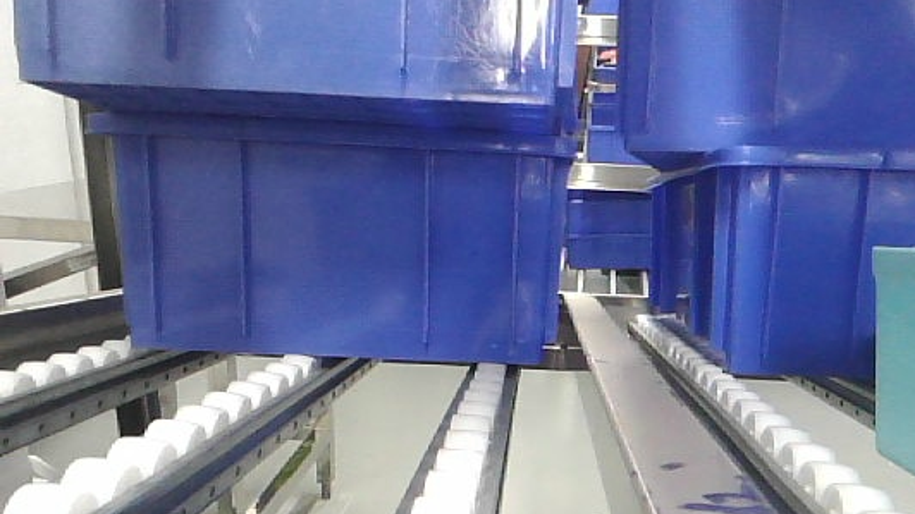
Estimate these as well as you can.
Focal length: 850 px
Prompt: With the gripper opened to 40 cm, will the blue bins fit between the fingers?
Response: yes

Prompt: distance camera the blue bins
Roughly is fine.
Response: It's about 61 cm away.

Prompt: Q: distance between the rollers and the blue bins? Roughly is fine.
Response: Looks like 33 cm.

